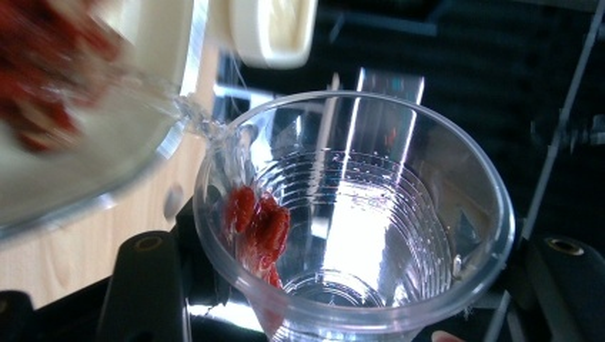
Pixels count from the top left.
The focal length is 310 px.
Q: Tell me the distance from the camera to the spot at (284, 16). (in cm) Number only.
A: 29.0
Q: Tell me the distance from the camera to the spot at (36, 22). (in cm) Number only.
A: 8.2
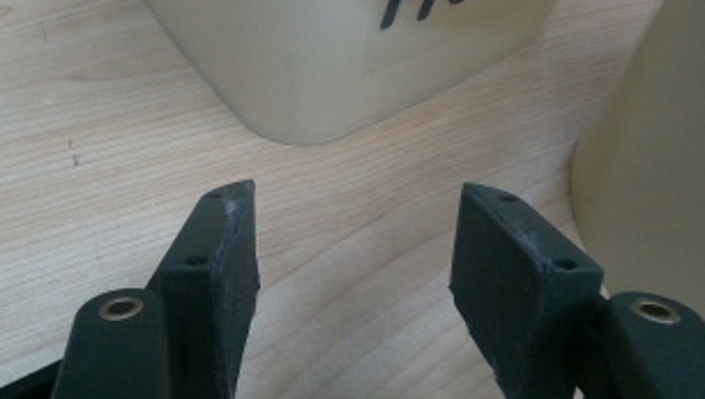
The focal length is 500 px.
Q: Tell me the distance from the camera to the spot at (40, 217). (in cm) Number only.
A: 14.0
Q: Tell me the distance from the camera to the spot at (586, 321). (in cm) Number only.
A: 7.7
